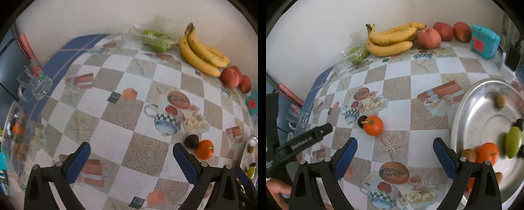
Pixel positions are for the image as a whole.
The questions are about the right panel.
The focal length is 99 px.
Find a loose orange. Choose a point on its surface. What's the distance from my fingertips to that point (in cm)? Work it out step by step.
Where the fingertips would meet: pixel (395, 138), depth ~ 12.9 cm
Loose orange: pixel (373, 125), depth ~ 15.9 cm
Forward = object depth - fingertip depth = 15.9 - 12.9 = 3.0 cm
Right of the fingertips ~ -3.5 cm
Down from the fingertips ~ -1.2 cm
Straight-line distance = sqrt(forward**2 + right**2 + down**2) = sqrt(3.0**2 + (-3.5)**2 + (-1.2)**2) = 4.8 cm
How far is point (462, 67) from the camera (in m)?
0.176
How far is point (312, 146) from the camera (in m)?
0.241
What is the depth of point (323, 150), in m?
0.214
